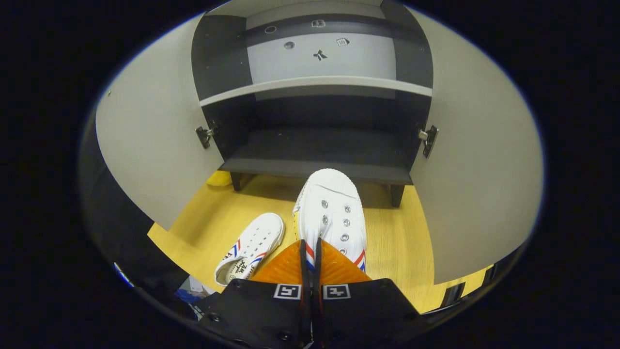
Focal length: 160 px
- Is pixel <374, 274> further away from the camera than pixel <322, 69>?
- no
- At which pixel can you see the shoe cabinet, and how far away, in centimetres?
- <315, 160>, 34.7 cm
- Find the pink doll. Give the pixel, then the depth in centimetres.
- I can't tell, because I don't see any pink doll.
